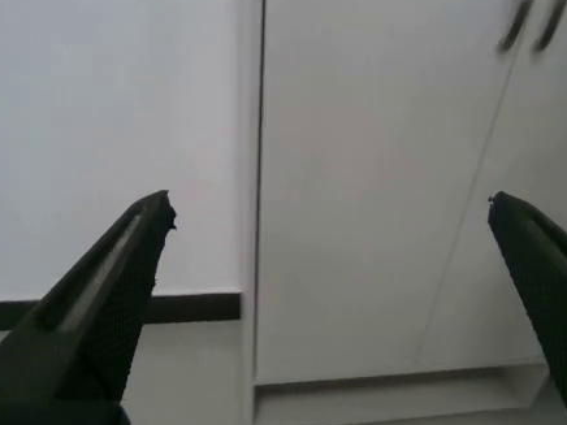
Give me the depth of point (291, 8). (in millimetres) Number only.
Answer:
375
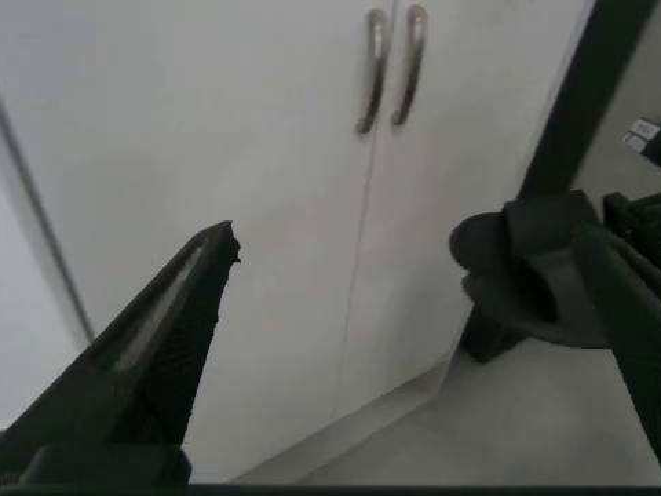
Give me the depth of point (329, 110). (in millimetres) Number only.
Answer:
356
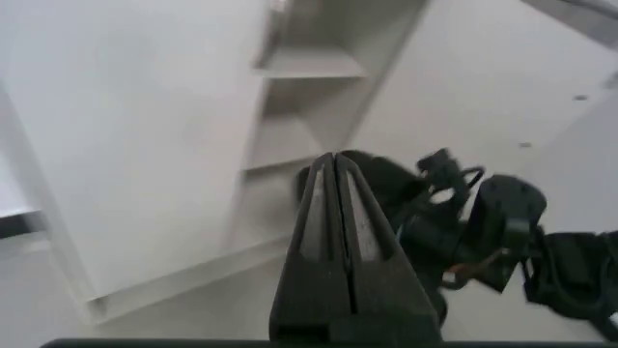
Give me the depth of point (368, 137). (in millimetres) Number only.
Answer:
620
